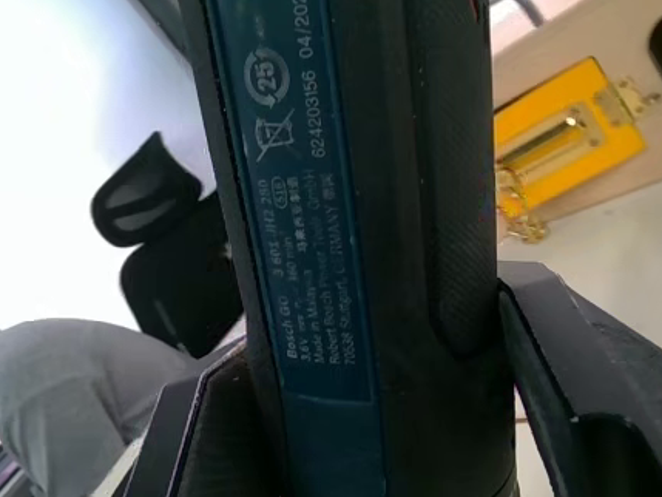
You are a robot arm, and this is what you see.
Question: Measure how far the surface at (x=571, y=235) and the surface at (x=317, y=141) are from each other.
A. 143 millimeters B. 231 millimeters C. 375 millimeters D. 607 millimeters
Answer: C

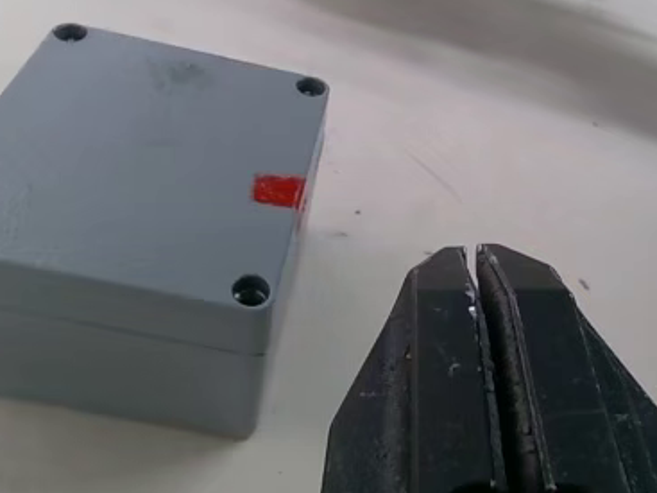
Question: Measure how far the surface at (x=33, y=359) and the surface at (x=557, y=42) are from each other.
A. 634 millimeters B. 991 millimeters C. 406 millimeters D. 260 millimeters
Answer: D

